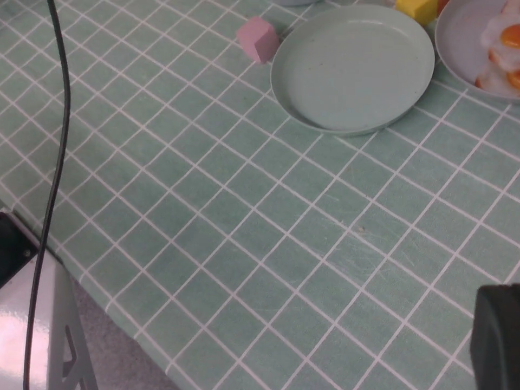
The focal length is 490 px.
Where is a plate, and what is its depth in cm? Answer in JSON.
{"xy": [354, 60], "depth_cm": 57.9}
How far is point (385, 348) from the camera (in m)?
0.425
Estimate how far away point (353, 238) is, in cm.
48.0
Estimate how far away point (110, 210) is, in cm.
55.2
